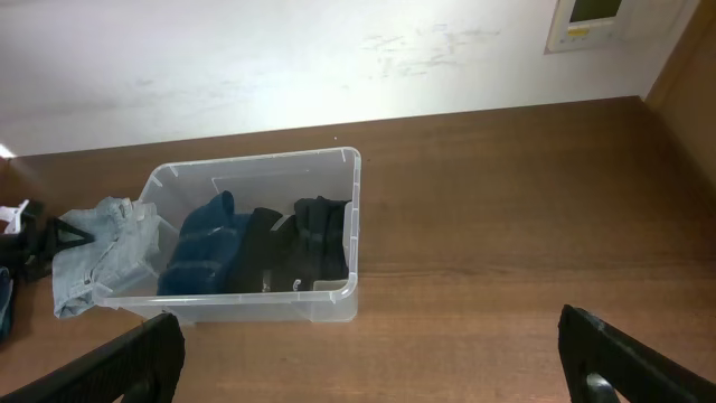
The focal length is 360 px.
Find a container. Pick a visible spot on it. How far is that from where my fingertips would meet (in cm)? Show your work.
Where the fingertips would meet: pixel (353, 333), depth ≈ 9.5 cm
Container: pixel (272, 179), depth ≈ 68.2 cm
Ahead = object depth - fingertip depth = 68.2 - 9.5 = 58.7 cm
Right of the fingertips ≈ -15.4 cm
Down from the fingertips ≈ -7.4 cm
Straight-line distance = sqrt(ahead^2 + right^2 + down^2) = sqrt(58.7^2 + (-15.4)^2 + (-7.4)^2) = 61.1 cm
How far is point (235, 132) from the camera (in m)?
0.927
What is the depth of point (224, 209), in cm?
64.9
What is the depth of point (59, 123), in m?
0.920
